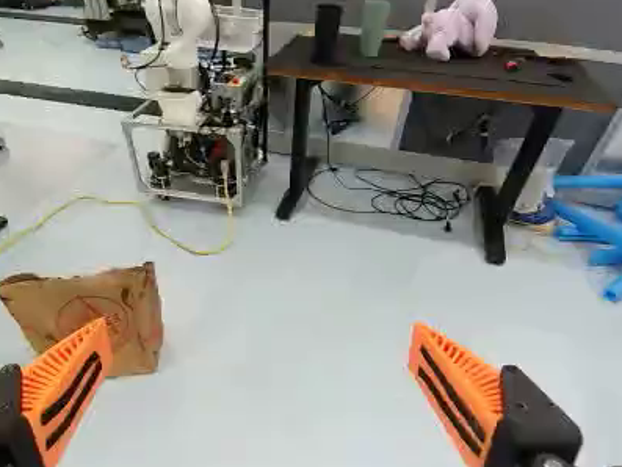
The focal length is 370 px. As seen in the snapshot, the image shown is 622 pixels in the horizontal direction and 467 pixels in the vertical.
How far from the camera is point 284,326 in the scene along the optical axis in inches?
47.67

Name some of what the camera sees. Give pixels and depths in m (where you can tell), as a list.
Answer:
- bag [96, 314]
- pink plush toy [453, 25]: 1.431 m
- dark-topped table [560, 93]: 1.249 m

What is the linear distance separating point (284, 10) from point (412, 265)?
4.190 ft

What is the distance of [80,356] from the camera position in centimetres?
13.8

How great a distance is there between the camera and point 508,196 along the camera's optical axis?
1.59 metres

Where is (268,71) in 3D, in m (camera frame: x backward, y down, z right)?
(-1.325, -0.559, -0.152)

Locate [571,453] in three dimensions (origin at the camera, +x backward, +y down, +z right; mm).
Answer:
(-121, 67, 78)

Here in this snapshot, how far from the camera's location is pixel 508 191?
1.58 meters

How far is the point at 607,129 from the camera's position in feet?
5.88

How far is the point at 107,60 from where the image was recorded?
343.6cm

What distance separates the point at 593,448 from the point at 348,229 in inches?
40.25

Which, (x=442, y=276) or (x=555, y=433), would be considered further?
(x=442, y=276)

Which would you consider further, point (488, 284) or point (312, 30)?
point (312, 30)

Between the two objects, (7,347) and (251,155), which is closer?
(7,347)

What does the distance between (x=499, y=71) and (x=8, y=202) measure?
2093 mm

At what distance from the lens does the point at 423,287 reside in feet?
4.67

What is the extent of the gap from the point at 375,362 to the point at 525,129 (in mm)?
1320

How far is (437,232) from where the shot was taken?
1.70 m
